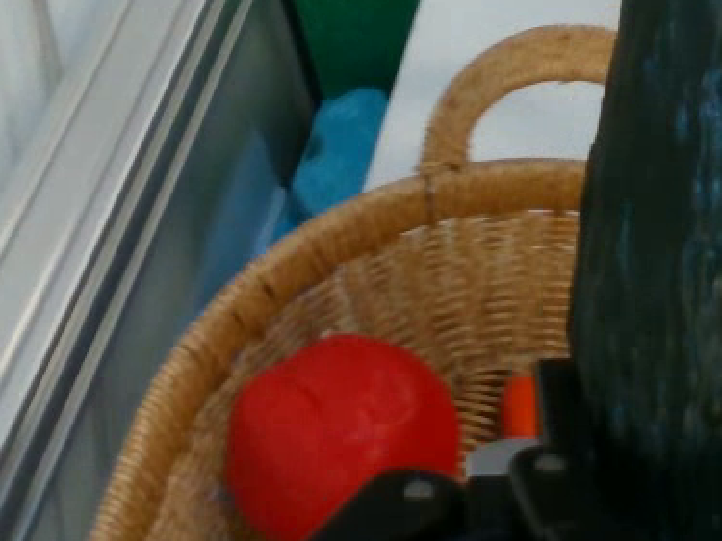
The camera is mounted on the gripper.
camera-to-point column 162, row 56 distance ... 25in
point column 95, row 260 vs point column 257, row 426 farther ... point column 95, row 260
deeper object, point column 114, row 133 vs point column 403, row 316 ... point column 114, row 133
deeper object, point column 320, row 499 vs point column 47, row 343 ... point column 47, row 343
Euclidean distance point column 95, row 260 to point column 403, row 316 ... 7in
